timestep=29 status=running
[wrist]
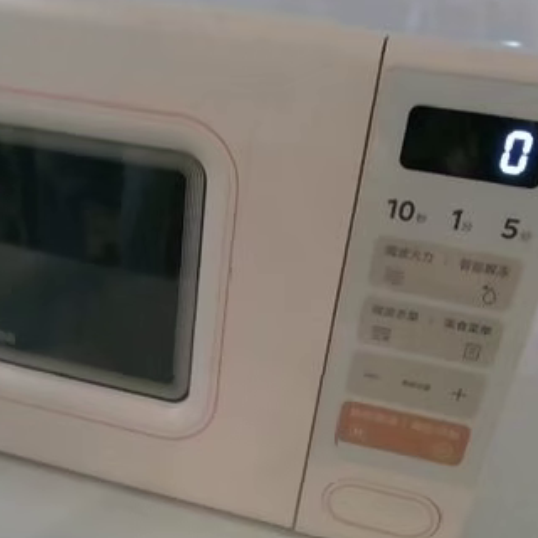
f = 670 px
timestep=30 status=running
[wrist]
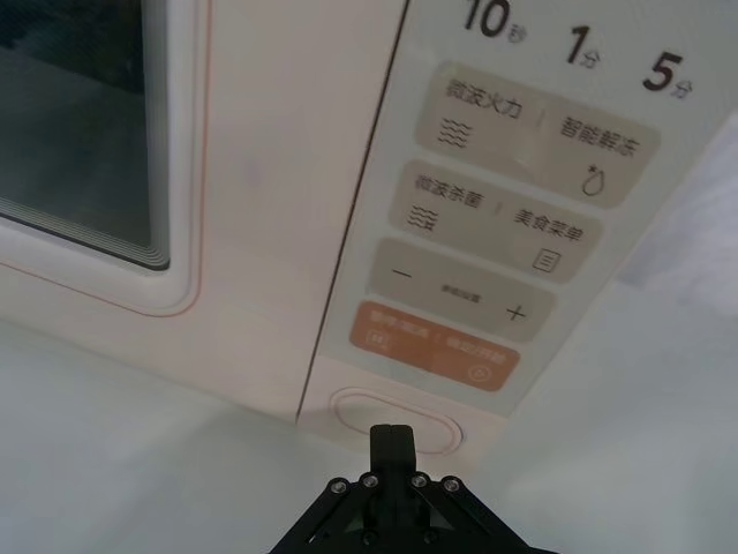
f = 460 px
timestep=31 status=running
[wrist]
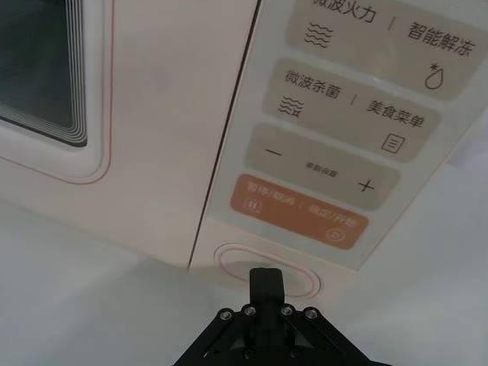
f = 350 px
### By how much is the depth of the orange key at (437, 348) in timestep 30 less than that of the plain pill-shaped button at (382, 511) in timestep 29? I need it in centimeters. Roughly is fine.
17 cm

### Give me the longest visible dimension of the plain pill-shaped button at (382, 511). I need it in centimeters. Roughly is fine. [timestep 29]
6 cm

